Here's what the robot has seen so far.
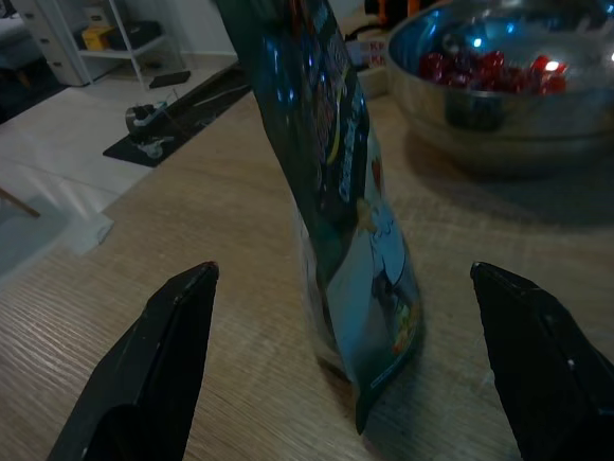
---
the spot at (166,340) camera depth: 7.5cm
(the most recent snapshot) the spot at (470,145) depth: 22.9cm
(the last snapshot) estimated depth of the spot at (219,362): 20.1cm
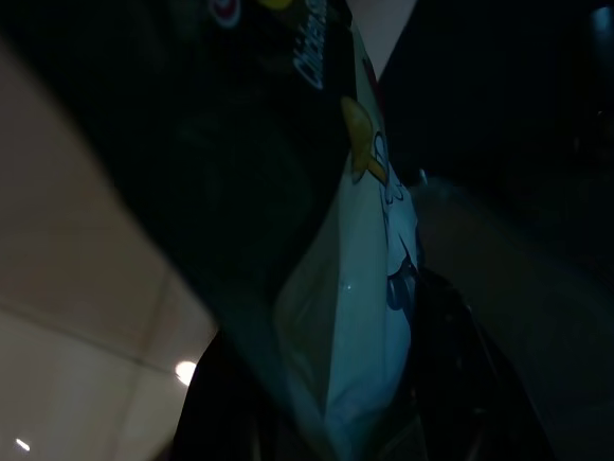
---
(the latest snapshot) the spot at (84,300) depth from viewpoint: 85.7cm
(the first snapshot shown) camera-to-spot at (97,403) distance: 6.5cm
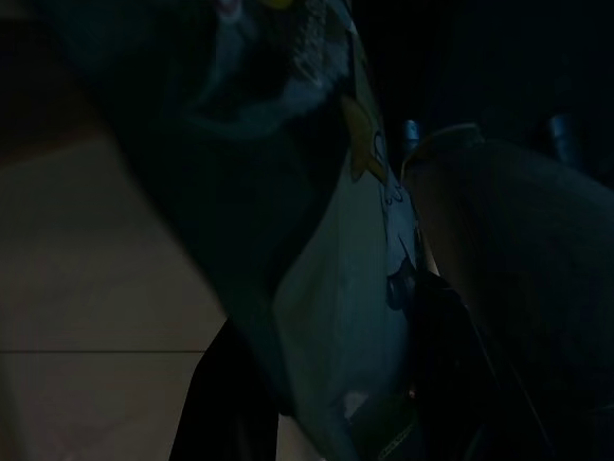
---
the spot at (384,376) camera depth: 7.3cm
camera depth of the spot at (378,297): 7.2cm
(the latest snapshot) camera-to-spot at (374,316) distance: 7.1cm
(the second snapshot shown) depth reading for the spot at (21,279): 85.1cm
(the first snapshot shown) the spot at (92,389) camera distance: 6.8cm
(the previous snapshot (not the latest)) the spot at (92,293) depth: 85.4cm
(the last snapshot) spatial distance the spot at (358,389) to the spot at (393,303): 1.6cm
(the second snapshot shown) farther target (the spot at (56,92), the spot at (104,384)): the spot at (104,384)
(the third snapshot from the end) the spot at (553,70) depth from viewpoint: 27.5cm
